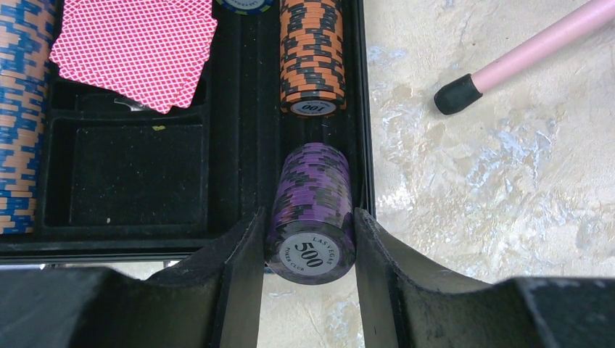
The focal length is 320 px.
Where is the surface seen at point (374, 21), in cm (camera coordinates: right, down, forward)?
(4.5, -11.7, 23.2)

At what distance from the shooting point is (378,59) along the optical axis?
228 millimetres

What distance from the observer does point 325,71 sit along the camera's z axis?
0.178m

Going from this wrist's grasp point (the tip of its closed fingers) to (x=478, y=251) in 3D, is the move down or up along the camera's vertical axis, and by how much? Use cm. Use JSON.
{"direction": "down", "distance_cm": 2.3}

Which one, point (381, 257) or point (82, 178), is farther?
point (82, 178)

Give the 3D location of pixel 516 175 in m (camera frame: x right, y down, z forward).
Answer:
(0.140, -0.002, 0.216)

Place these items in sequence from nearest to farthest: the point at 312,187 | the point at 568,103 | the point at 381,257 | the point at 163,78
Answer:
1. the point at 381,257
2. the point at 312,187
3. the point at 163,78
4. the point at 568,103

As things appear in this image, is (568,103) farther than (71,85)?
Yes

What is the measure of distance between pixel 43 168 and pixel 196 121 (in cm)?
9.5

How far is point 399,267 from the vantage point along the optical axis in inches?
3.22

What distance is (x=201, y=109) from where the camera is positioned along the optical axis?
0.642ft

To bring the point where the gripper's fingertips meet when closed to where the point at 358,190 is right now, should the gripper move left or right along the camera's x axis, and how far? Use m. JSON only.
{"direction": "right", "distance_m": 0.028}

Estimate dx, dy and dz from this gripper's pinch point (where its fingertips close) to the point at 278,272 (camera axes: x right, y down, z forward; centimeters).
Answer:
(-1.4, 1.6, -0.7)

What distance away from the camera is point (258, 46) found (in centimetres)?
21.7

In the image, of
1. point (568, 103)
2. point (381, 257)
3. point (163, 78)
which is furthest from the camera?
point (568, 103)

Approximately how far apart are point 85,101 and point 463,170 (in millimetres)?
260

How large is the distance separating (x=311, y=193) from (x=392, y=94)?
0.121m

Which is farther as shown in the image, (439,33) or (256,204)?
(439,33)

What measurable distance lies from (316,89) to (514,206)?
156 millimetres

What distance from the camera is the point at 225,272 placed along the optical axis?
76mm

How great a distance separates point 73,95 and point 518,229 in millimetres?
310

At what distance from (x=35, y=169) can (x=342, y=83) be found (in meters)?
0.190

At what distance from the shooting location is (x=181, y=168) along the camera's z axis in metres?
0.207

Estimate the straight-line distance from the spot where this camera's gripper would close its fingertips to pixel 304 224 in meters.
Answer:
0.023

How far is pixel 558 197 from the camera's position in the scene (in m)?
0.214

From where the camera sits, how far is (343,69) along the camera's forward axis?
0.612ft

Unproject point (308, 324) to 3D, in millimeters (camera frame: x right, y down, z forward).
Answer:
(-3, 94, 201)
